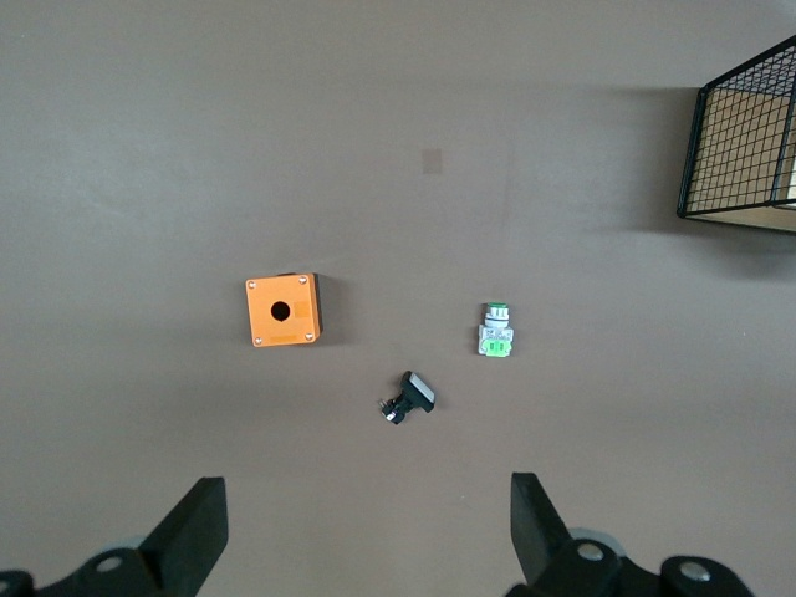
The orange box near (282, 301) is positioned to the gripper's left.
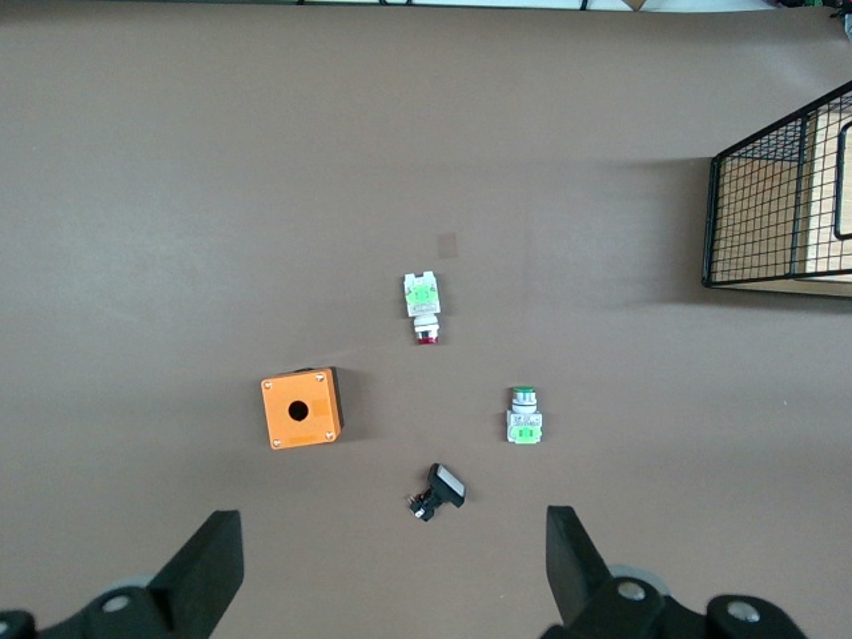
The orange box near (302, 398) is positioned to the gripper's left.
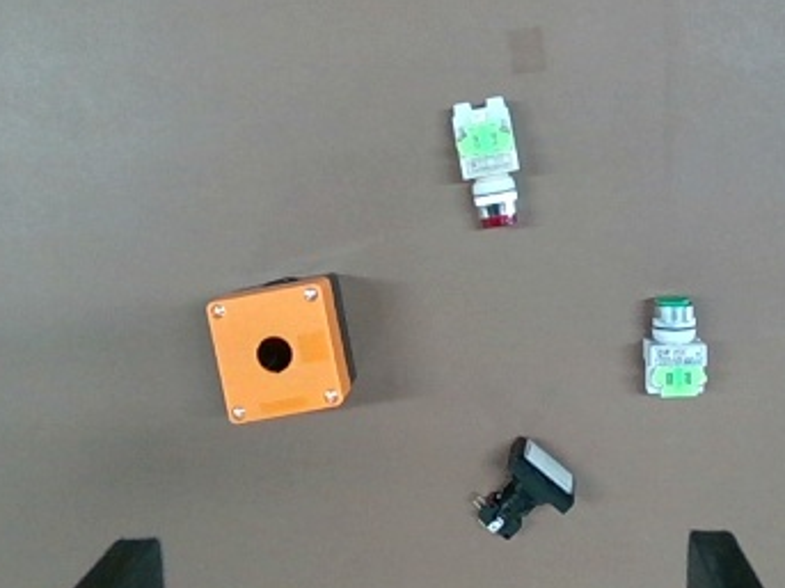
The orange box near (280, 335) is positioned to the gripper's left.
